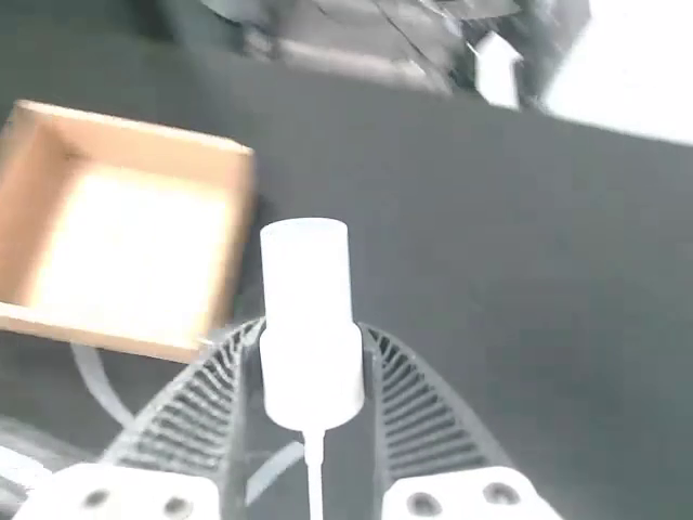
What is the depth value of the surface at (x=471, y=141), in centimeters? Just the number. 42.2
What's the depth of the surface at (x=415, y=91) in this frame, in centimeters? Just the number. 43.9
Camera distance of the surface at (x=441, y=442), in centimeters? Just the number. 8.9
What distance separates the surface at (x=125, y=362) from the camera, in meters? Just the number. 0.332
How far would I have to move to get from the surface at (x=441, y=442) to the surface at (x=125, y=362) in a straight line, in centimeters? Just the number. 29.5
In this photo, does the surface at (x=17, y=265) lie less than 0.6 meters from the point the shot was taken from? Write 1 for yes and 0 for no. 1
